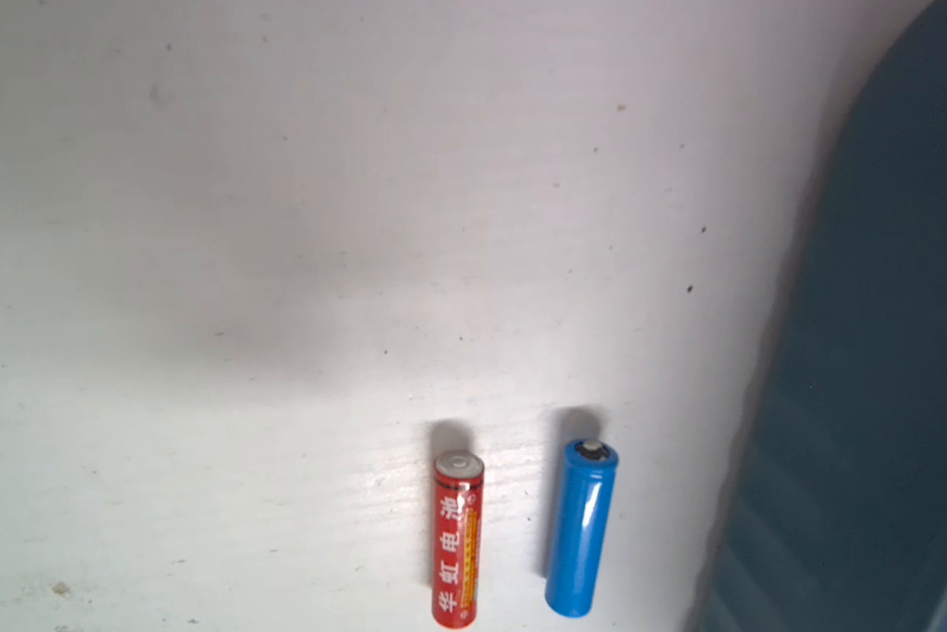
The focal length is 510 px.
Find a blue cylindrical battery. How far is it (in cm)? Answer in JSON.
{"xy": [590, 462], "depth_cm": 12.9}
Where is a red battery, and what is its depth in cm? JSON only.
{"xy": [458, 465], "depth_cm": 12.9}
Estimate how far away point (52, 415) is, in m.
0.121
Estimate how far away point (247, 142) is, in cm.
10.3
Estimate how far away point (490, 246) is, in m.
0.116
